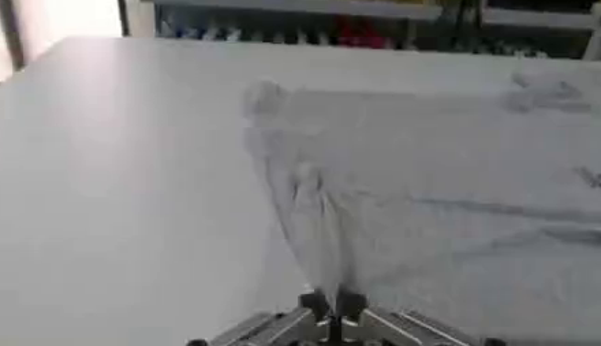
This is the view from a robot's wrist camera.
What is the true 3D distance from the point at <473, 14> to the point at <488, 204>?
~1157mm
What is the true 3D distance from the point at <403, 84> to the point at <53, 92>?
~372mm
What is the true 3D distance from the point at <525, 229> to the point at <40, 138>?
~361mm
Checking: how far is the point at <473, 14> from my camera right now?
~1300mm
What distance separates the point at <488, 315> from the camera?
~217mm
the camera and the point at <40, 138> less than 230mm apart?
No
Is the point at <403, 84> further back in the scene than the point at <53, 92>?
Yes
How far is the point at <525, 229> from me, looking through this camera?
~289mm
